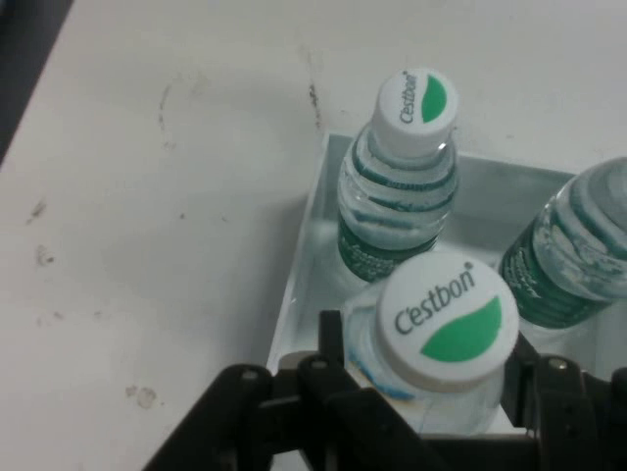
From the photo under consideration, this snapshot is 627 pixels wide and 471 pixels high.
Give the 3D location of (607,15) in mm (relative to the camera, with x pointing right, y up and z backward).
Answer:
(238, 178, -484)

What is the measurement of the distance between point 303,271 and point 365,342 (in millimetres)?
219

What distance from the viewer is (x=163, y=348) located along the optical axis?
0.395 meters

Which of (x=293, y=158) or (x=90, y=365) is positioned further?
(x=293, y=158)

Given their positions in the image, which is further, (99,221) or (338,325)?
(99,221)

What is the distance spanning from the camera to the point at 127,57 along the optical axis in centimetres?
48.6

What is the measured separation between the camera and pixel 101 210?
1.426 ft

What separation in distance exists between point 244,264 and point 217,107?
0.133m

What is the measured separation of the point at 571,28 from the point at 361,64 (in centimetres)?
17.1

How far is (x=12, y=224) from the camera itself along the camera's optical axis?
43.4cm

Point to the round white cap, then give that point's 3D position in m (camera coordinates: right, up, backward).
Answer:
[449,319], at (0.033, -0.021, -0.145)

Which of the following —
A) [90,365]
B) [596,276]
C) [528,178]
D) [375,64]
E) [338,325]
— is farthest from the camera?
[375,64]

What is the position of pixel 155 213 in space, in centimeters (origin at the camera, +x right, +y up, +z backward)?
(-11.6, 1.6, -43.2)

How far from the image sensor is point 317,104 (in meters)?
0.462

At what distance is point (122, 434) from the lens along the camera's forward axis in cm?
37.6

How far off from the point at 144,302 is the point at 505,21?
14.10 inches

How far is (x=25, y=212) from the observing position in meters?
0.437

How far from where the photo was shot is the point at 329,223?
1.384 feet
